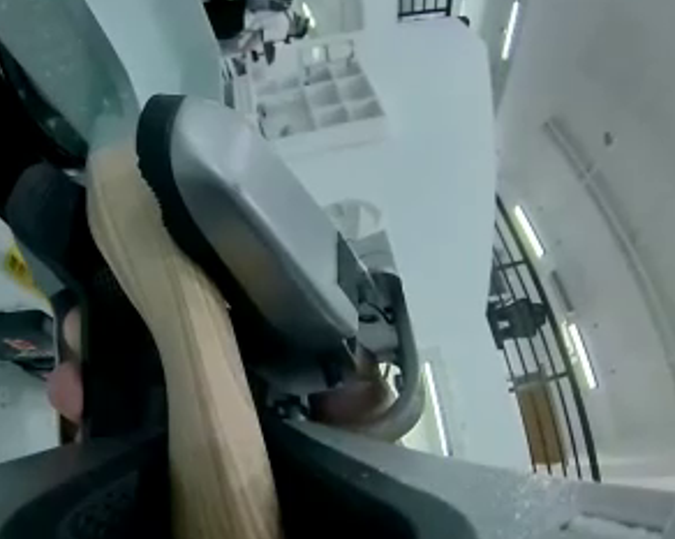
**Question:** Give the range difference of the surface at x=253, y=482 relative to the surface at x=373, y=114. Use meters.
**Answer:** -2.82 metres

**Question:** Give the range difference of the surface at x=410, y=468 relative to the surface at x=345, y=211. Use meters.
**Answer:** -2.60 metres

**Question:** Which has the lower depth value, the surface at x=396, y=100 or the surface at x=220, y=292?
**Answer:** the surface at x=220, y=292

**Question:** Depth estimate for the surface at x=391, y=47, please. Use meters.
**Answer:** 3.40 metres

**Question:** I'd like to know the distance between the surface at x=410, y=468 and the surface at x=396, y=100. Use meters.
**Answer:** 3.46 metres

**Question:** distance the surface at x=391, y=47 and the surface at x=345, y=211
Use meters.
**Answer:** 2.11 metres

